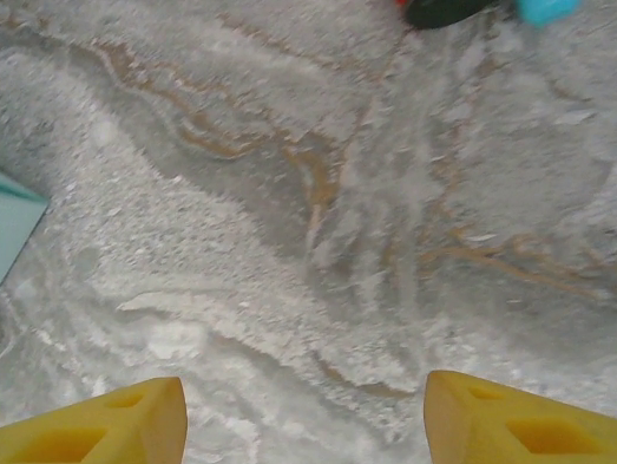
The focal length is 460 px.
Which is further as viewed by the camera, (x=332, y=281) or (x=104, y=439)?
(x=332, y=281)

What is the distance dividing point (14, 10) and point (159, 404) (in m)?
0.210

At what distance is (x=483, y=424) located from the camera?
70 millimetres

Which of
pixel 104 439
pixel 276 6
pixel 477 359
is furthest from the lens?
pixel 276 6

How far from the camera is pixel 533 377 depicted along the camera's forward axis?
0.555 feet

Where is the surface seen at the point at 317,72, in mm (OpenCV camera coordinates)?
(4, -65, 188)

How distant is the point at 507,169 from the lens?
0.177m

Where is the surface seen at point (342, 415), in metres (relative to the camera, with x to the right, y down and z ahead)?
(0.013, 0.068, 0.174)

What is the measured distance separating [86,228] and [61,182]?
24 mm

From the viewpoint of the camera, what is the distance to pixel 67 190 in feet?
0.632

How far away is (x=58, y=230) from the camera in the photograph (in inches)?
7.53

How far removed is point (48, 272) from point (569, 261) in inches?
8.12

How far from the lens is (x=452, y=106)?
18.1cm

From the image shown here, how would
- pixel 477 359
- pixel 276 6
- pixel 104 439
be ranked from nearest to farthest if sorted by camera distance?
pixel 104 439 → pixel 477 359 → pixel 276 6

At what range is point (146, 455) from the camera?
74 millimetres

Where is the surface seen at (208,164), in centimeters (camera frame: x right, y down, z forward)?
(-4.1, -2.8, 18.8)

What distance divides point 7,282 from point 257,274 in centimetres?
10.7

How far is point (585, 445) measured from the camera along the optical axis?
6.6 cm

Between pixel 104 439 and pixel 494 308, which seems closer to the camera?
pixel 104 439

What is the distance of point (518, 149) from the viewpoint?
178 millimetres

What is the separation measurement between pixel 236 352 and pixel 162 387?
0.097 m

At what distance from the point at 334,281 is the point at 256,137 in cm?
6.6

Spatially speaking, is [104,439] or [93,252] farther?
[93,252]
